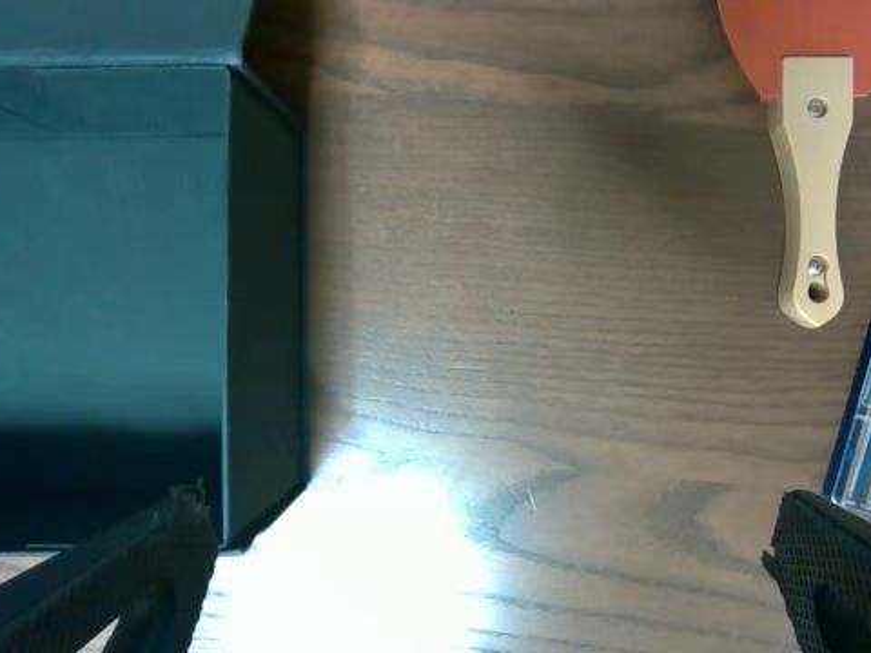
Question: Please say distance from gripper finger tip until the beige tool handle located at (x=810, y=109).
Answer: Distance is 27.5 centimeters.

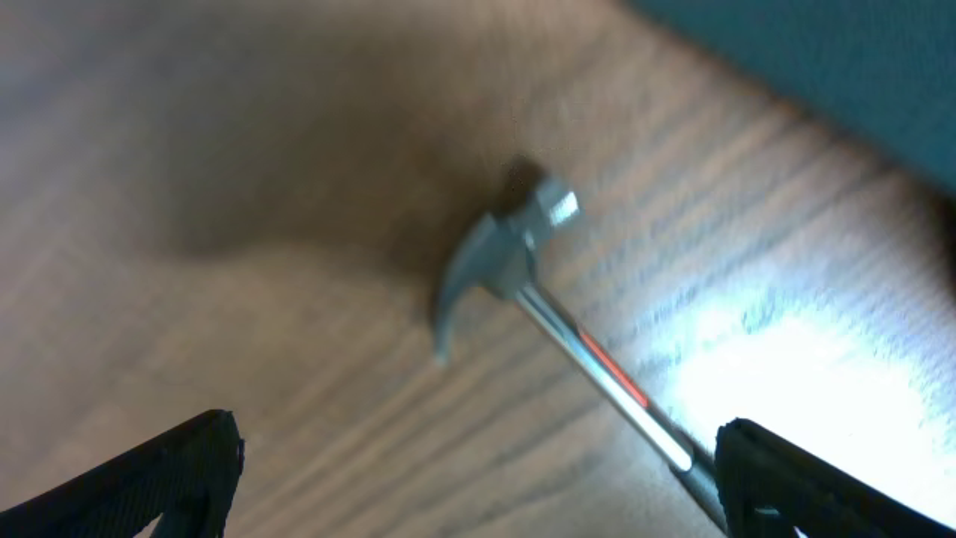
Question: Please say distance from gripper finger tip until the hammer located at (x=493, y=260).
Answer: Distance is 7.3 centimeters.

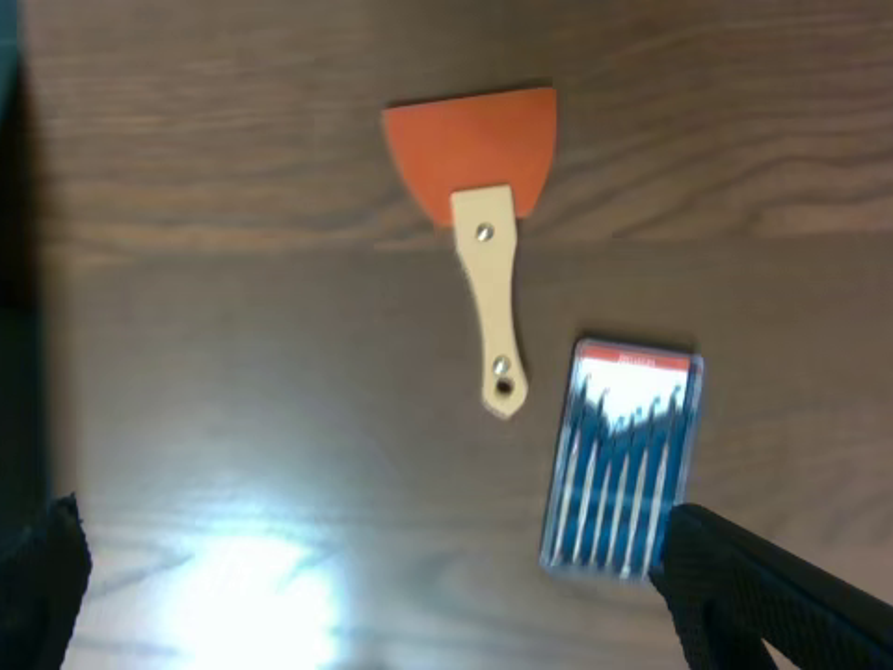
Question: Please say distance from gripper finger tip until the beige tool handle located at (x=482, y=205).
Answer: Distance is 27.0 centimeters.

